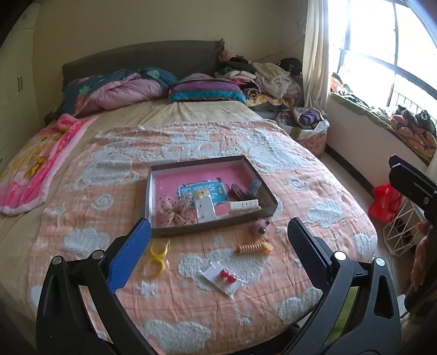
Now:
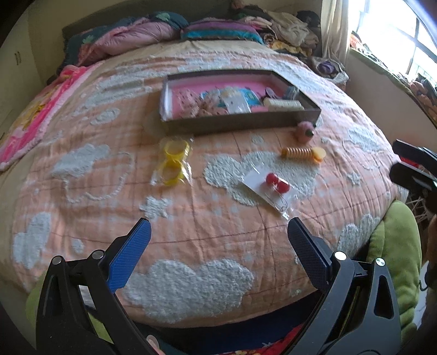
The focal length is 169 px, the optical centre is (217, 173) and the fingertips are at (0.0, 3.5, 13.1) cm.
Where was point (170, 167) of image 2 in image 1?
[155, 263]
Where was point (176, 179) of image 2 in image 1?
[159, 272]
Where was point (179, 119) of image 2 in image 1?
[160, 227]
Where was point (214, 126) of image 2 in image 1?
[185, 231]
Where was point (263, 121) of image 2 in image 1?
[225, 223]
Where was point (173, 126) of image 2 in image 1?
[155, 231]
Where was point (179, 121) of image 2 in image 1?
[160, 229]
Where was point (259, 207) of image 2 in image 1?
[214, 291]
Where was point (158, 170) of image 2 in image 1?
[147, 265]
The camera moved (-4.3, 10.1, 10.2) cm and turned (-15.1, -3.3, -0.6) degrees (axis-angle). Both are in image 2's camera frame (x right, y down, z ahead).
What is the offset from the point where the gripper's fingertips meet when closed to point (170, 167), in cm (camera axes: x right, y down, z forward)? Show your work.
Same point in image 1: (155, 263)
Lens distortion: too large to triangulate
Depth by eye ~ 21.7 cm
Right of the camera ~ -6.3 cm
Down from the camera ~ -0.8 cm
Offset = (right, down, depth) - fingertips = (-6.3, -0.8, 21.7) - (0.0, 3.5, 13.1) = (-6.3, -4.3, 8.6) cm
Would closing now pinch that exact spot? no
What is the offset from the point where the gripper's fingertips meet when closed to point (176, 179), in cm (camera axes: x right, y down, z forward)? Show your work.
Same point in image 1: (159, 272)
Lens distortion: too large to triangulate
Depth by eye ~ 20.7 cm
Right of the camera ~ -5.2 cm
Down from the camera ~ 0.7 cm
Offset = (right, down, depth) - fingertips = (-5.2, 0.7, 20.7) - (0.0, 3.5, 13.1) = (-5.2, -2.8, 7.6) cm
Would closing now pinch that exact spot? no
